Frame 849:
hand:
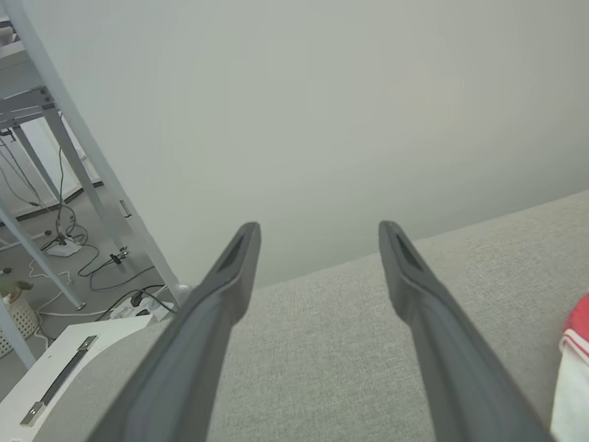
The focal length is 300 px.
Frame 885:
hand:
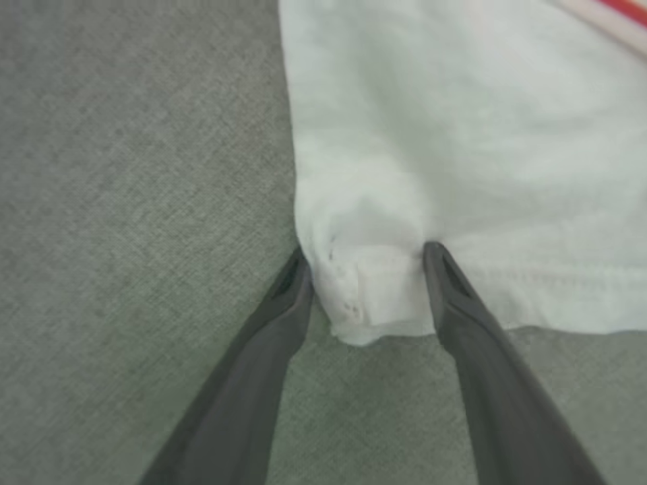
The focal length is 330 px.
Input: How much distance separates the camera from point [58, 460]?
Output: 10.6cm
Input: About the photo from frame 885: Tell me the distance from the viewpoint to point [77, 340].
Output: 9.7cm
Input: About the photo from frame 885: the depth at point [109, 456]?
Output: 10.4cm
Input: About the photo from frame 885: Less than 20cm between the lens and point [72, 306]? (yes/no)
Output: Yes
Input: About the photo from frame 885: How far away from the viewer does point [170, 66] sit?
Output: 8.2cm
